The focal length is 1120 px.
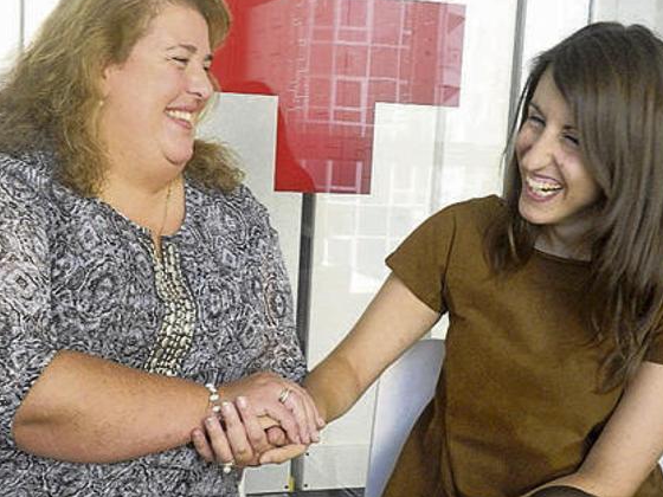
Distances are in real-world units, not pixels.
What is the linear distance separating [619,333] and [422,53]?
5.24ft

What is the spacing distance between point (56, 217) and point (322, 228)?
1.52 m

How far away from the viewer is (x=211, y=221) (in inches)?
67.0

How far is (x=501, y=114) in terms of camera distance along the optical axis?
10.4 ft

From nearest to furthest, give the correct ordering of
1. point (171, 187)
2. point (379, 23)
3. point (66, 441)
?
point (66, 441) < point (171, 187) < point (379, 23)

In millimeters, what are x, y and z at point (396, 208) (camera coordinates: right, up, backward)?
(176, 108, -3067)

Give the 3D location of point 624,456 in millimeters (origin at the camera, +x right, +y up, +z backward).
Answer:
(395, -280, -1512)

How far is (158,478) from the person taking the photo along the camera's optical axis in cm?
156

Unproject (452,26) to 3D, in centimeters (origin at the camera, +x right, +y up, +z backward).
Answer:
(33, 60, -305)

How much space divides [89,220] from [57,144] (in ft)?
0.41

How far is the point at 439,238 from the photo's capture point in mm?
1723

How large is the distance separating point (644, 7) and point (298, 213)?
1.05 metres

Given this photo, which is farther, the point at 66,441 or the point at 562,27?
the point at 562,27

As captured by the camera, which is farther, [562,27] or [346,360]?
[562,27]

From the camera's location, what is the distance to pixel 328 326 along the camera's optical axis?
3035mm

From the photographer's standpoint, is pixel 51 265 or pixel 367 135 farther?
pixel 367 135

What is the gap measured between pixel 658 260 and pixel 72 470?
33.5 inches

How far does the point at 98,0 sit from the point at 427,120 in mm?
1570

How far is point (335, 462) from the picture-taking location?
3.13 meters

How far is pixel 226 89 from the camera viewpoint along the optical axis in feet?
9.18

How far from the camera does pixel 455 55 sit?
306 centimetres

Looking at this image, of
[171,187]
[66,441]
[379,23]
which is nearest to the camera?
[66,441]

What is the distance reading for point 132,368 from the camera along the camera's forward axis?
150 cm
